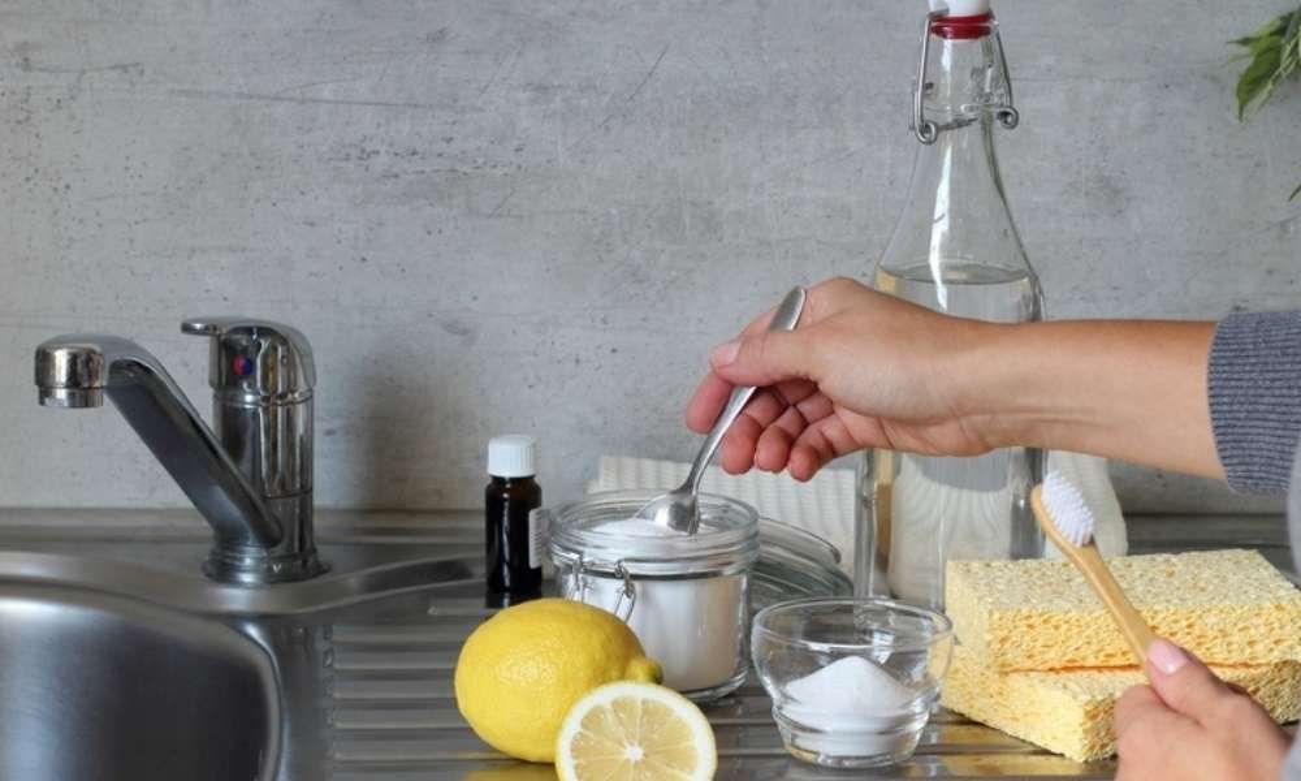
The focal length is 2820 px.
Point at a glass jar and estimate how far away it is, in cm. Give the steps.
Position in the image: (664, 582)
Endpoints: (567, 504), (747, 655)
Size in pixels = √((747 - 567)² + (655 - 504)²) = 235 px
Physical size ≈ 9.9 cm
Distance = focal length × physical size / size in pixels = 2820 × 9.9 / 235 = 118.8 cm
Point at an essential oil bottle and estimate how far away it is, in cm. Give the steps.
Position in the image: (513, 521)
Endpoints: (511, 435), (513, 603)
Size in pixels = √((513 - 511)² + (603 - 435)²) = 168 px
Physical size ≈ 7.9 cm
Distance = focal length × physical size / size in pixels = 2820 × 7.9 / 168 = 132.6 cm
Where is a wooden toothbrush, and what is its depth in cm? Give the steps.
Position in the image: (1085, 553)
Endpoints: (1044, 478), (1145, 665)
Size in pixels = √((1145 - 1044)² + (665 - 478)²) = 213 px
Physical size ≈ 8.0 cm
Distance = focal length × physical size / size in pixels = 2820 × 8.0 / 213 = 105.9 cm
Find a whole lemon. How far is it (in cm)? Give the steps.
Position in the image: (541, 672)
Endpoints: (461, 713), (627, 628)
Size in pixels = √((627 - 461)² + (713 - 628)²) = 186 px
Physical size ≈ 7.4 cm
Distance = focal length × physical size / size in pixels = 2820 × 7.4 / 186 = 112.2 cm
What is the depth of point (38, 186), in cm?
143.1
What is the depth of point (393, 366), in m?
1.46
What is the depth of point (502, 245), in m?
1.45
